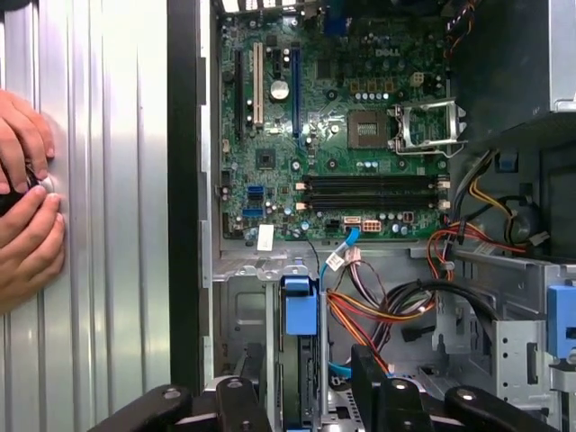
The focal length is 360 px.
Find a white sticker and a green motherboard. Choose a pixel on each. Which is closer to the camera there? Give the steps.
White sticker: pixel (265, 229), depth: about 32.8 cm
Green motherboard: pixel (312, 170), depth: about 38.3 cm
Depths: 32.8 < 38.3
Closer: white sticker
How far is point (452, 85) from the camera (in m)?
0.381
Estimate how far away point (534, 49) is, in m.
0.256
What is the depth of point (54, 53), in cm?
40.2
